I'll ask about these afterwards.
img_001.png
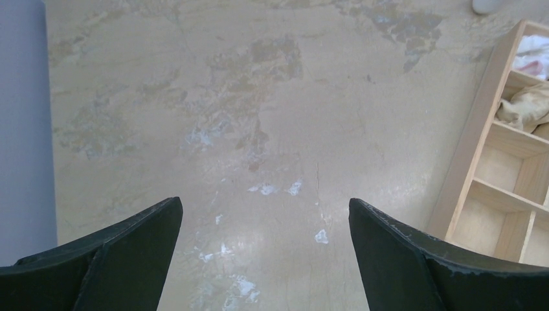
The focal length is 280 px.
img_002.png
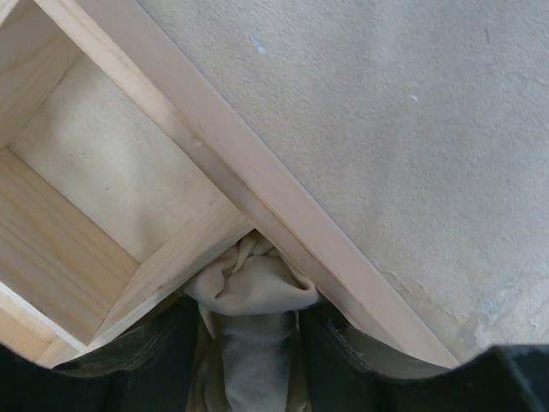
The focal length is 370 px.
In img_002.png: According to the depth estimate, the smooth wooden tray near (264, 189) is 0.101m from the camera.
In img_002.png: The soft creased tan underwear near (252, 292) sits 0.112m from the camera.
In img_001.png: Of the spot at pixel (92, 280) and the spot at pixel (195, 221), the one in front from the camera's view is the spot at pixel (92, 280).
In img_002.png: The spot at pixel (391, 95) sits 0.138m from the camera.
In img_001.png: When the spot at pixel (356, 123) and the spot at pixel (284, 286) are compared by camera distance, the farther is the spot at pixel (356, 123).
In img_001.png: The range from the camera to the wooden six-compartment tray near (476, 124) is 0.345m.
